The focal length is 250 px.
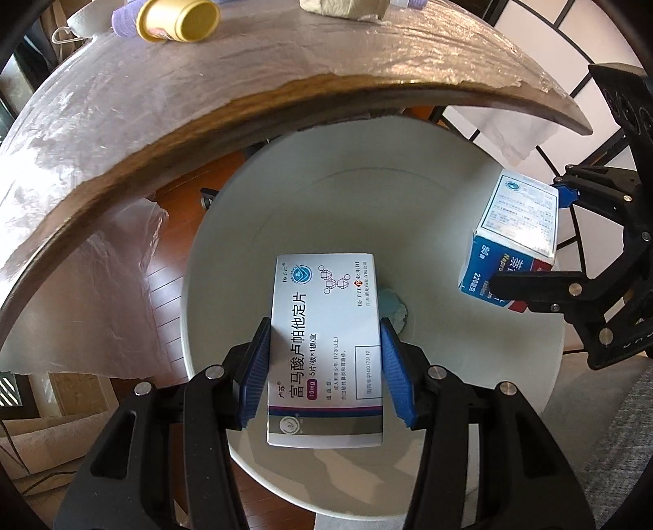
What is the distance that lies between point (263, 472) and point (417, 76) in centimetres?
20.1

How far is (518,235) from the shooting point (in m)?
0.103

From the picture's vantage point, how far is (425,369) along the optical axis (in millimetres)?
81

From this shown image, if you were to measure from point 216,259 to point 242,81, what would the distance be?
0.358ft

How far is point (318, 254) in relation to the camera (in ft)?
0.462

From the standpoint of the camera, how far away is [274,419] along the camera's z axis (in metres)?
0.104

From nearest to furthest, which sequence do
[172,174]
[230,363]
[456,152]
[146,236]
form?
[172,174] → [230,363] → [456,152] → [146,236]

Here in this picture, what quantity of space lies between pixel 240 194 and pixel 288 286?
0.068 m

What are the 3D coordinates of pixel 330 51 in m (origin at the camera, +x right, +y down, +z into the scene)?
(0.002, -0.081, 0.069)

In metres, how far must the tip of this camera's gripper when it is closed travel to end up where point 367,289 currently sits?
0.033

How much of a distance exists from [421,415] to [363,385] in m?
0.045

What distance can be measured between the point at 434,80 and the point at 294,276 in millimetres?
117

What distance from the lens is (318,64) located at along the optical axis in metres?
0.065

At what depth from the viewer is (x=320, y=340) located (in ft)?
0.391

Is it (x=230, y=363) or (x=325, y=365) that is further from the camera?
(x=325, y=365)

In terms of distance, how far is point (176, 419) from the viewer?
63 mm

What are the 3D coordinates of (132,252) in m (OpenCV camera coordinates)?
(-0.446, -0.033, 0.457)

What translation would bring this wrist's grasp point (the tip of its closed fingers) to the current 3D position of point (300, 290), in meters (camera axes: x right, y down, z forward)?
(-0.012, -0.022, 0.001)

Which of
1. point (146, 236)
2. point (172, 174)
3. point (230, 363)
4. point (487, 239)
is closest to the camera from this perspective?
point (172, 174)

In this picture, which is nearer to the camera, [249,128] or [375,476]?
[249,128]

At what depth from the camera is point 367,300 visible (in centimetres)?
12.8

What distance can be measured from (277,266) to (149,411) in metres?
0.100

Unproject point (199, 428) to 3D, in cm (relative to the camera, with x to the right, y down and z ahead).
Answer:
(-3.4, 4.4, 5.2)

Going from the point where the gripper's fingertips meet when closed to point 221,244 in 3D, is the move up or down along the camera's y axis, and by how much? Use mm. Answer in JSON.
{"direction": "up", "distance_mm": 49}

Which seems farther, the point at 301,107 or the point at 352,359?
the point at 352,359

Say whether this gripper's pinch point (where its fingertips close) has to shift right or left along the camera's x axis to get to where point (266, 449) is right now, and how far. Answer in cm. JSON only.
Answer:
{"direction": "left", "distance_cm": 3.4}

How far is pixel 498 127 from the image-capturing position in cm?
32.0
